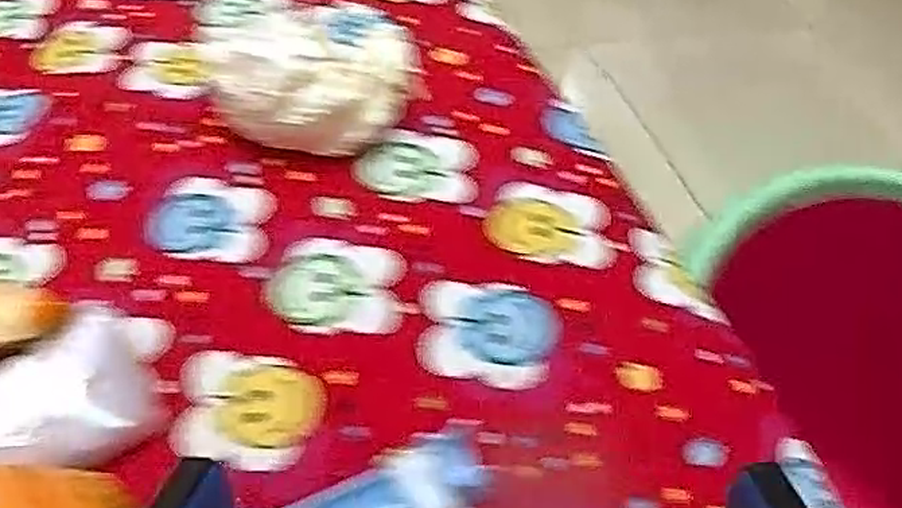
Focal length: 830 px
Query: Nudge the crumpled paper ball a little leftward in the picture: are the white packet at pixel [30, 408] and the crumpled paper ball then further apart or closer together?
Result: closer together
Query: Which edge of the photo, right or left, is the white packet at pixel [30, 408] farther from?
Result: right
